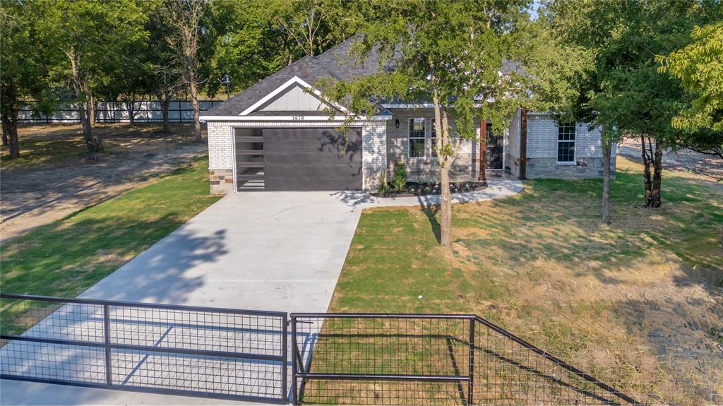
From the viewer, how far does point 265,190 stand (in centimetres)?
2183

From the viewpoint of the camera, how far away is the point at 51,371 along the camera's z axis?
26.9 ft

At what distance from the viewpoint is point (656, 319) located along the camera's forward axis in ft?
34.1

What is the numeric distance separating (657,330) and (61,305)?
10.5 metres

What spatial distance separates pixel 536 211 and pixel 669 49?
6334 mm

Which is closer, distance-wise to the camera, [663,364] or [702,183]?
[663,364]

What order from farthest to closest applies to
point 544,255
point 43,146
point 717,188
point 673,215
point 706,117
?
point 43,146
point 717,188
point 673,215
point 544,255
point 706,117

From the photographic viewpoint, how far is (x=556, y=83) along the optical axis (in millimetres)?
15523

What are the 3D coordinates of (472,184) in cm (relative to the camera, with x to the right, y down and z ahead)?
(418, -69, 2205)

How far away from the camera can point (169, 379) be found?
7.80 meters

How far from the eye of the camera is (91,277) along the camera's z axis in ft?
40.5

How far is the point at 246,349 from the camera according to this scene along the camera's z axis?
8883 mm

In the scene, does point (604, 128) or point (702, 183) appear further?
point (702, 183)

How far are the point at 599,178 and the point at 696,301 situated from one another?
42.6ft

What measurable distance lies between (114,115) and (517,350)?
51.6m

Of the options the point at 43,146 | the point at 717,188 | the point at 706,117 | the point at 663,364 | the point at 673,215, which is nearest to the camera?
the point at 663,364

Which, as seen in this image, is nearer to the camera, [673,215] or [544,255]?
[544,255]

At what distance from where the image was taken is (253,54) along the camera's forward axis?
143ft

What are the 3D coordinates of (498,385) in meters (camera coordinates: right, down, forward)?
(1.88, 2.51, 8.09)

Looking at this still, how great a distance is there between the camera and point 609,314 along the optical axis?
10586mm

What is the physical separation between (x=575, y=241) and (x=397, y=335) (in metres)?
8.28

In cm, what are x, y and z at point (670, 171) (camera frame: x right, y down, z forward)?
(1348, -136, 2558)

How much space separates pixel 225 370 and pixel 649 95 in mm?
10856
